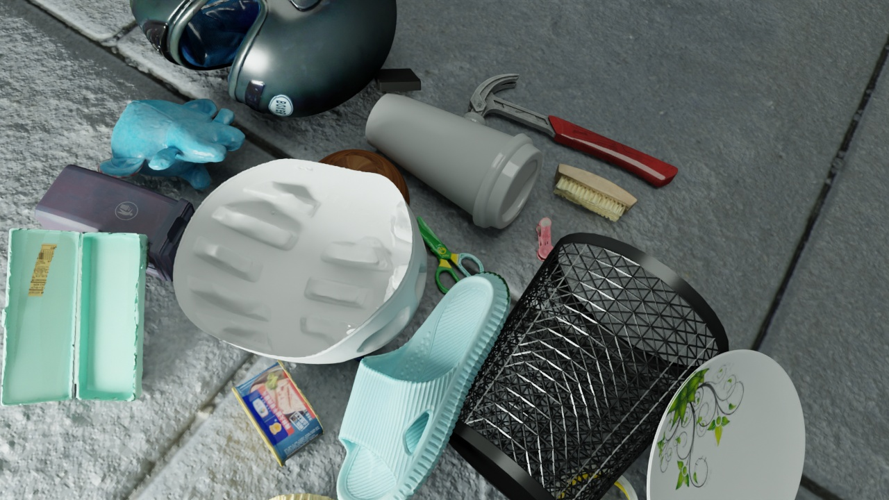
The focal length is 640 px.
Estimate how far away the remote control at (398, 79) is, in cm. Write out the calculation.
Edge pixels: (375, 81), (420, 80)
True size across the line of sight ~ 6.5 cm
Size in pixels = sqrt((420 - 375)**2 + (81 - 80)**2) = 45 px
Depth = focal length * true size / size in pixels = 640 * 6.5 / 45 = 92.4 cm
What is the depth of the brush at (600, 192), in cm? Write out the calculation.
Edge pixels: (557, 168), (633, 205)
True size across the line of sight ~ 11.7 cm
Size in pixels = sqrt((633 - 557)**2 + (205 - 168)**2) = 85 px
Depth = focal length * true size / size in pixels = 640 * 11.7 / 85 = 88.1 cm
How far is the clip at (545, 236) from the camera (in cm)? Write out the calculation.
Edge pixels: (543, 217), (544, 259)
True size across the line of sight ~ 5.6 cm
Size in pixels = sqrt((544 - 543)**2 + (259 - 217)**2) = 42 px
Depth = focal length * true size / size in pixels = 640 * 5.6 / 42 = 85.3 cm
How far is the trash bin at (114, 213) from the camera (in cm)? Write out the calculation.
Edge pixels: (41, 198), (179, 243)
True size across the line of sight ~ 17.5 cm
Size in pixels = sqrt((179 - 41)**2 + (243 - 198)**2) = 145 px
Depth = focal length * true size / size in pixels = 640 * 17.5 / 145 = 77.2 cm
